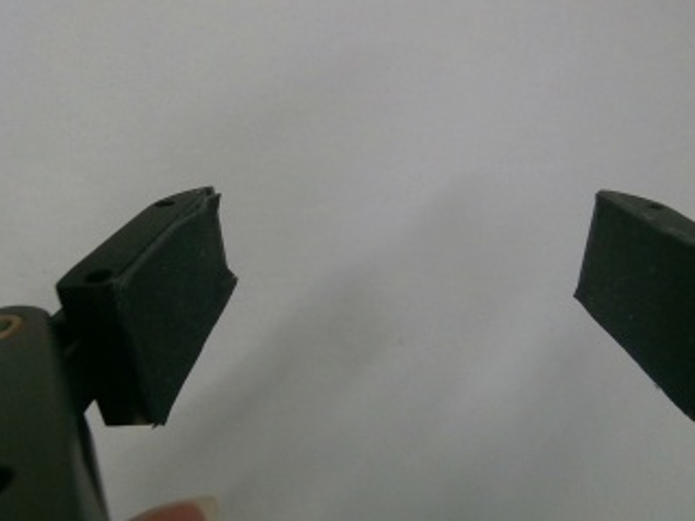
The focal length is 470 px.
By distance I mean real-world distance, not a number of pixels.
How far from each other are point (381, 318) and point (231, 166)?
7.2cm

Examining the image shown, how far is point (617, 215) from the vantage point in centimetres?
8.9

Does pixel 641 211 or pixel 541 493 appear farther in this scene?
pixel 541 493

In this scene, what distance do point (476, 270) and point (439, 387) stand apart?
0.041m

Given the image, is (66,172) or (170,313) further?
(66,172)

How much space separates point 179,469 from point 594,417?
12.1 cm

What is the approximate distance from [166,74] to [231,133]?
0.114 feet

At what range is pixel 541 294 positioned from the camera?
0.499 ft

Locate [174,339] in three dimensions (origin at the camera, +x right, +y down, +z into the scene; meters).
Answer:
(-0.030, 0.014, 0.084)

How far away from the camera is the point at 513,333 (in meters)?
0.147

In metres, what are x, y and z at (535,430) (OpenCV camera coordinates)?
(0.056, 0.051, 0.136)

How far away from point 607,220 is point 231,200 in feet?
0.368

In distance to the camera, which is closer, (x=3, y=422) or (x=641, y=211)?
(x=3, y=422)

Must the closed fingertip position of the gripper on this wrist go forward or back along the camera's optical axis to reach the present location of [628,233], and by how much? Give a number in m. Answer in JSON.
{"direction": "back", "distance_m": 0.021}

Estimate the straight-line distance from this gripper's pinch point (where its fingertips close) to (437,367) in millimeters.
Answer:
53

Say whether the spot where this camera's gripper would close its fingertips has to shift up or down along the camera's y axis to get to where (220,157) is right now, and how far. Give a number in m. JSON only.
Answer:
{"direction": "up", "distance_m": 0.030}

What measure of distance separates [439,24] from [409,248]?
10.2 cm

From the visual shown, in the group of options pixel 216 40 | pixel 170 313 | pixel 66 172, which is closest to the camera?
pixel 170 313

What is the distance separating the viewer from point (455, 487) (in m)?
0.130

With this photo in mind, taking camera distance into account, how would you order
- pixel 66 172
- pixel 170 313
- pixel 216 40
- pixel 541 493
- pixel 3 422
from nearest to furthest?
pixel 3 422
pixel 170 313
pixel 541 493
pixel 66 172
pixel 216 40

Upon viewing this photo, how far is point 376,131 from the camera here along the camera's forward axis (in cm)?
17.1

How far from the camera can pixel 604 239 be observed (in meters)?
0.093

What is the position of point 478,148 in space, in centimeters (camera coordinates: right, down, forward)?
(4.9, -4.1, 17.1)

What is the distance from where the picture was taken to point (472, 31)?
192mm

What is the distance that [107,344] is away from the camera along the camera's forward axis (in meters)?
0.072

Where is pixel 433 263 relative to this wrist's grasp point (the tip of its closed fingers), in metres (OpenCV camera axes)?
(0.017, 0.006, 0.047)

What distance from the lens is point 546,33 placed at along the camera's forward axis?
0.637ft
